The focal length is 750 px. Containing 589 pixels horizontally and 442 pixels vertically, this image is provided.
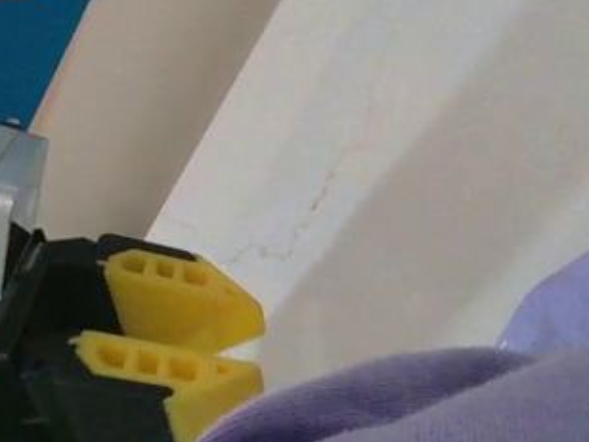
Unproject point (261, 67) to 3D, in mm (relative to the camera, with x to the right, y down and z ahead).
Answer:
(-30, -129, 646)

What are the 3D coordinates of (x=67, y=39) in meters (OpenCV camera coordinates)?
(-0.204, -0.163, 0.667)

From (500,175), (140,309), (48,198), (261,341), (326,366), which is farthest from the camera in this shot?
(48,198)

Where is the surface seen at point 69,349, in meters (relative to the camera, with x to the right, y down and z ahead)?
(-0.073, 0.042, 0.236)

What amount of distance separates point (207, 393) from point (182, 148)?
0.555 m

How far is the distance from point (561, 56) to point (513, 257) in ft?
0.358

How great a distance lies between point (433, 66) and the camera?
0.483 meters

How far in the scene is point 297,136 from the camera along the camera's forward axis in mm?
570

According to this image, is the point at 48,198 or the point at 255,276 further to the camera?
the point at 48,198

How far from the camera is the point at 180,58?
2.381 ft

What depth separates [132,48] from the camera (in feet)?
2.294

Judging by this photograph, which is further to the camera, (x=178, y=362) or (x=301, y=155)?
(x=301, y=155)

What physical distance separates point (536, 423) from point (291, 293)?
43.7 cm

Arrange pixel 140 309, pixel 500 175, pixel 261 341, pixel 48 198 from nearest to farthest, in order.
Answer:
pixel 140 309 → pixel 500 175 → pixel 261 341 → pixel 48 198

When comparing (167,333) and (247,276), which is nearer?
(167,333)

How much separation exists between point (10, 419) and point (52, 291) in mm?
50

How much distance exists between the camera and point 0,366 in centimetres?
23.1

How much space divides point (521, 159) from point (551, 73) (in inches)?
1.87

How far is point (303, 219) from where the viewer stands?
0.531 m

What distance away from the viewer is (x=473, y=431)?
0.074 metres

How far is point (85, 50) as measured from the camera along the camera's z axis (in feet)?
2.225

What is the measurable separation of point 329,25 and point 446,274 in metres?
0.252

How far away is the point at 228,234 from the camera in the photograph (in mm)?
597
